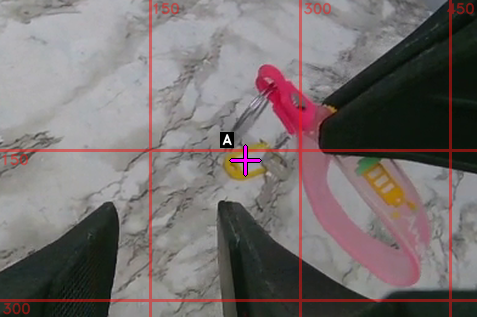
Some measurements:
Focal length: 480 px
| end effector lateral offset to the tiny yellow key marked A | right 4.9 cm |
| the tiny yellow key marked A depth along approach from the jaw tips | 14.2 cm |
